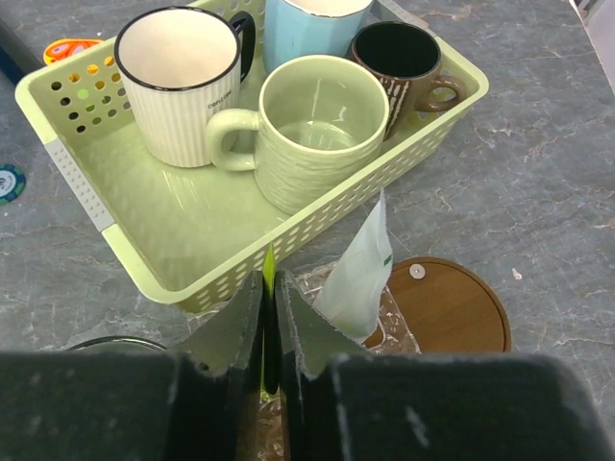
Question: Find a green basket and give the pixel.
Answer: (x=89, y=183)

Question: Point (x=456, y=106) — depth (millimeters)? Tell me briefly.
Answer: Point (x=456, y=106) appears at a camera distance of 309 mm.

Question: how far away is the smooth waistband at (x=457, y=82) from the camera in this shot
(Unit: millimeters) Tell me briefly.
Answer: I can't see the smooth waistband here.

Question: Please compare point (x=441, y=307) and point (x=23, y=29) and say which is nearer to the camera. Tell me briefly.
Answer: Of point (x=441, y=307) and point (x=23, y=29), nearest the camera position is point (x=441, y=307).

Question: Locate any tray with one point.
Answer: (x=450, y=307)

